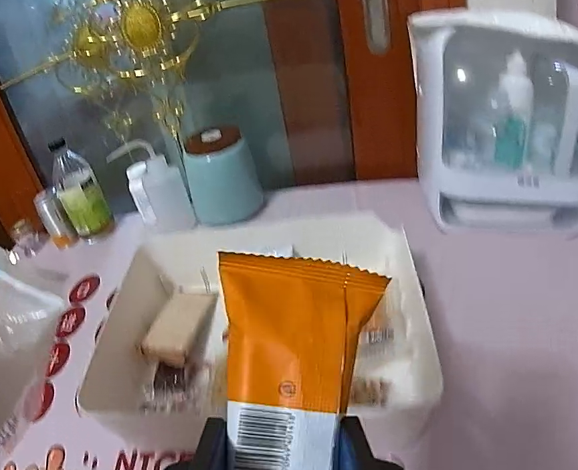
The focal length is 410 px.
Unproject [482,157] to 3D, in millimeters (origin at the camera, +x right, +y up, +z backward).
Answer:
(246, 110, -483)

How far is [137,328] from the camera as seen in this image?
1.420ft

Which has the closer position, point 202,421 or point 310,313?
point 310,313

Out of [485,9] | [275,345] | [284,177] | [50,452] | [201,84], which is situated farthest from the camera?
[284,177]

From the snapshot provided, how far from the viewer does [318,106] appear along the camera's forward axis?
66.0cm

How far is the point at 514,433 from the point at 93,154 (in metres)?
0.786

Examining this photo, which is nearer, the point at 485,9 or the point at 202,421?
the point at 202,421

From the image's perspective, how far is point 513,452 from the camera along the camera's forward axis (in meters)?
0.293

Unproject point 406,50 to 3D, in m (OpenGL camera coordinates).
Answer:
(0.176, 0.290, -0.567)

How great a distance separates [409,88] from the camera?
605 millimetres

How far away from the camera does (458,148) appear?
474mm

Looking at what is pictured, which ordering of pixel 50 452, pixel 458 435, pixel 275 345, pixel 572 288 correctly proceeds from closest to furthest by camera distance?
pixel 275 345, pixel 458 435, pixel 50 452, pixel 572 288

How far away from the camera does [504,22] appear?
38.9 centimetres

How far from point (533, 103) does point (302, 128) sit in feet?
1.240

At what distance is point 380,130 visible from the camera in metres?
0.655

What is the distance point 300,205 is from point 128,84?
35.9cm

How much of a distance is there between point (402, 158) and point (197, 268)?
0.395m

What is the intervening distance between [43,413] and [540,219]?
709mm

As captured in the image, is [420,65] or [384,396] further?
[420,65]

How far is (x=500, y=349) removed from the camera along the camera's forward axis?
0.387m

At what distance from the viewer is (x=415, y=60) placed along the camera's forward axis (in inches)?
20.76

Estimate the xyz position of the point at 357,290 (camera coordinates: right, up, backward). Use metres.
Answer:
(0.020, -0.016, -0.119)

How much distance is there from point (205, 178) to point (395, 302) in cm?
33.1
